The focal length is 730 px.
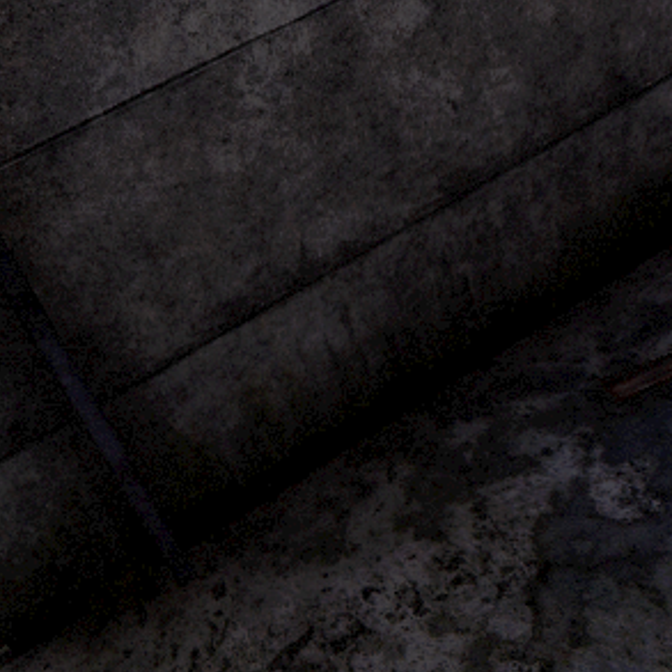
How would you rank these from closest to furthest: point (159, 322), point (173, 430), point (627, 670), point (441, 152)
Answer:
point (627, 670) → point (159, 322) → point (173, 430) → point (441, 152)

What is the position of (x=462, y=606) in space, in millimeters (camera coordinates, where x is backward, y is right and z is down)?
(-3620, 566, 1286)

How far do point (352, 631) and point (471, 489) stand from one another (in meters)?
1.06

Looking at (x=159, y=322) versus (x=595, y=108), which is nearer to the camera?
(x=159, y=322)

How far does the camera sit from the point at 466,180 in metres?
4.54

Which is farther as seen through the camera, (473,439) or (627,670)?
(473,439)

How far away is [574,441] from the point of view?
4.32 m

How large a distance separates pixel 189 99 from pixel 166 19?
37 centimetres

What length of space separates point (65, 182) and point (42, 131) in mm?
251

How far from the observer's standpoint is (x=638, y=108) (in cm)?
505

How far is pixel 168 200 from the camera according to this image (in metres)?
3.62

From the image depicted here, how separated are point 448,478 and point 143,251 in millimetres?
2147

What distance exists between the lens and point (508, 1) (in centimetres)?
427

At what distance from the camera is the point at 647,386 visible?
438 cm

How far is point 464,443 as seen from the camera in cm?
454

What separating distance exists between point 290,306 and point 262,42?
141 cm

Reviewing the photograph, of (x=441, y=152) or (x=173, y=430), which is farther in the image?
(x=441, y=152)

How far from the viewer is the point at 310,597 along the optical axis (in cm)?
388

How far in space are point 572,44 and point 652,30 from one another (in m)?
0.64

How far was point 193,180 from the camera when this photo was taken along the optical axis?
12.0ft

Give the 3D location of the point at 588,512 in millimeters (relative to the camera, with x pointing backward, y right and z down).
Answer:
(-3896, 1215, 880)

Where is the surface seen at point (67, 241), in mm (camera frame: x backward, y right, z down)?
(-3421, -1321, -460)

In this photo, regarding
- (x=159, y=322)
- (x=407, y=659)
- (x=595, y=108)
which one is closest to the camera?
(x=407, y=659)
